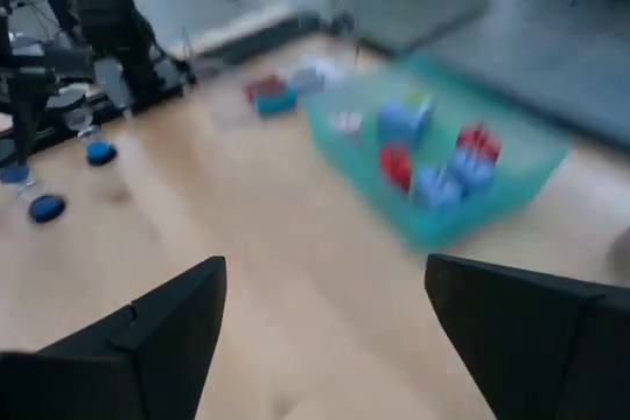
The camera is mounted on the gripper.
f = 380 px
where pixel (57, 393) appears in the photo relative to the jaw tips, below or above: below
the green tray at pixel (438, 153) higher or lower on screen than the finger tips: higher
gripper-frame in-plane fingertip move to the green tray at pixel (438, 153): right 17.1 centimeters, then down 4.9 centimeters
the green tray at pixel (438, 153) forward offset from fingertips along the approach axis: 38.6 centimeters
